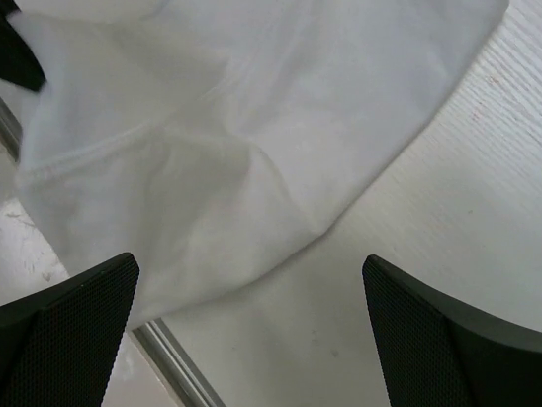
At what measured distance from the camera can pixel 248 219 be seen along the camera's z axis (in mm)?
260

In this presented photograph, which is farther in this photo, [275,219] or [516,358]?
[275,219]

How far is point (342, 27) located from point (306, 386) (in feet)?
0.83

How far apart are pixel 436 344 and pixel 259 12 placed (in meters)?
0.26

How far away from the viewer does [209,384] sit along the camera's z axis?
1.030ft

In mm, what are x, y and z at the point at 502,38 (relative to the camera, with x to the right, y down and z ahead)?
(133, -94, 226)

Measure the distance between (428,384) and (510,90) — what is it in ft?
0.65

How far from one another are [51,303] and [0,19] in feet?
0.42

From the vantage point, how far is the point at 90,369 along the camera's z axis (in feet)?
0.36

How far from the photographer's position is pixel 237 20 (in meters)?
0.29

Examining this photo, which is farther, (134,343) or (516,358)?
(134,343)

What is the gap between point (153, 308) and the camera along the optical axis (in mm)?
242

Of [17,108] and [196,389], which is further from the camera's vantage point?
[17,108]

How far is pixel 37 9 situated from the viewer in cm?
36.5

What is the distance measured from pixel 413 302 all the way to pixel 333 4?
223mm

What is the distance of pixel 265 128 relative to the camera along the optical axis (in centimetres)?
28.3

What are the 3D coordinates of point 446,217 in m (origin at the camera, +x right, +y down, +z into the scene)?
(0.109, 0.009, 0.241)

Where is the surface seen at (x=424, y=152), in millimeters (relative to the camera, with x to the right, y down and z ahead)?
(96, -32, 244)

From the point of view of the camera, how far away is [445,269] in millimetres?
242

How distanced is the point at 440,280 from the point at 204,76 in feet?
0.71

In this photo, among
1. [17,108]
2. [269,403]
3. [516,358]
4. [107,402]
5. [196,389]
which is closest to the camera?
[516,358]

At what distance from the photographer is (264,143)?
284 millimetres

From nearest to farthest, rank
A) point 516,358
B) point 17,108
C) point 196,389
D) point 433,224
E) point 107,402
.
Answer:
point 516,358, point 433,224, point 196,389, point 107,402, point 17,108
